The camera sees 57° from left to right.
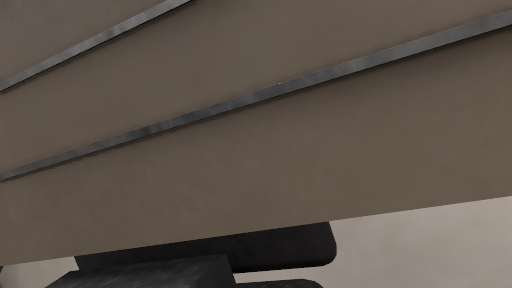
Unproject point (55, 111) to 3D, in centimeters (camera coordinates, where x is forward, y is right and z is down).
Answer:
(122.0, -51.6, -8.4)

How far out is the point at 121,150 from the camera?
1152 mm

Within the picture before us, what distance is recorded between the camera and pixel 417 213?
2572 millimetres

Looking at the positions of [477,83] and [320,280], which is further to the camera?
[320,280]

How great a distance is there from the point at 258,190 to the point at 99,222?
1.670 ft

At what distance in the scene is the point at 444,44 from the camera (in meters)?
0.750

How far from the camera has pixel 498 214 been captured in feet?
7.815

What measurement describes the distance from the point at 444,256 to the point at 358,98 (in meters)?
2.037

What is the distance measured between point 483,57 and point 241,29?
43.0 centimetres

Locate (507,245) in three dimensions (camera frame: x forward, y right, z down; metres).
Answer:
(2.404, 1.275, 0.515)

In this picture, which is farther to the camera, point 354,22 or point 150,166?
point 150,166

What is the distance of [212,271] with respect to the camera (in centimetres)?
128.8

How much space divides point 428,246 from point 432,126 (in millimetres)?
1994

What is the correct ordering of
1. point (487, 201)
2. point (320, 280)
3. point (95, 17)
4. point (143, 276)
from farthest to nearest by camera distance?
1. point (320, 280)
2. point (487, 201)
3. point (143, 276)
4. point (95, 17)

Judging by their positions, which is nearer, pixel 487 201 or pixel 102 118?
pixel 102 118

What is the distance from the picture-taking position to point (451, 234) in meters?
2.519

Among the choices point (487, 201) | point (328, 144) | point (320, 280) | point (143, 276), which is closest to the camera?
point (328, 144)

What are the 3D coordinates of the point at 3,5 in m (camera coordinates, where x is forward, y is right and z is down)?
(1.197, -0.637, -0.350)

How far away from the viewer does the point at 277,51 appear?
2.932ft

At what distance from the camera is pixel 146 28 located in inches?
40.01

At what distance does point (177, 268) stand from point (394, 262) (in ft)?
5.653

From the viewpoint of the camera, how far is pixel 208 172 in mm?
1050

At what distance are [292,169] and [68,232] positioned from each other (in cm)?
74.2
